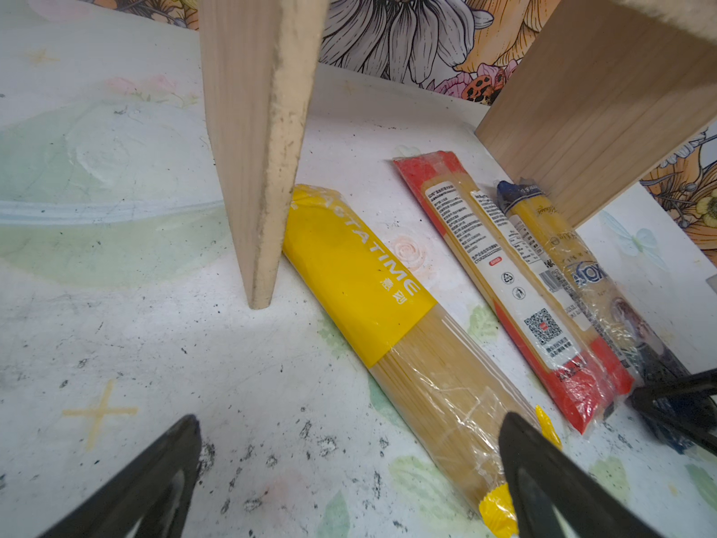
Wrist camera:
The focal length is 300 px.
> How far in front of the tool tip does the white label at 523,302 sit along the tool axis, ignoring sideways offset, in millimeters?
Approximately 158 mm.
> how far is the yellow pack at 376,300 off the gripper centerline, left or right, in millimeters?
Right by 19 mm.
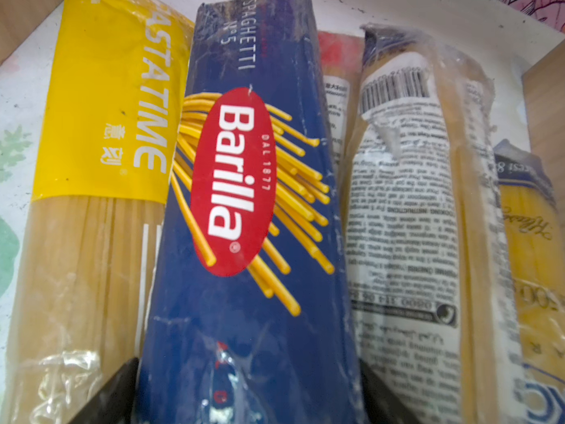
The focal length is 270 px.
> How far in front of the tool tip does the yellow pack at 124,38 sit along the tool axis, ignoring sideways offset, in millimeters?
Approximately 124 mm.
> how far is the white label at 338,88 off the gripper centerline, left or right, in millimeters?
Right by 61 mm.
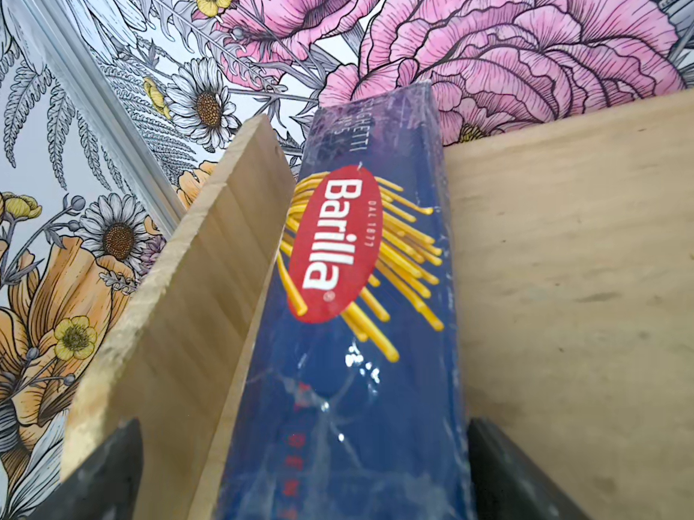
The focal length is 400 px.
> how far is the dark blue Barilla pack off the gripper centerline, left or right, in millimeters?
Right by 9 mm.
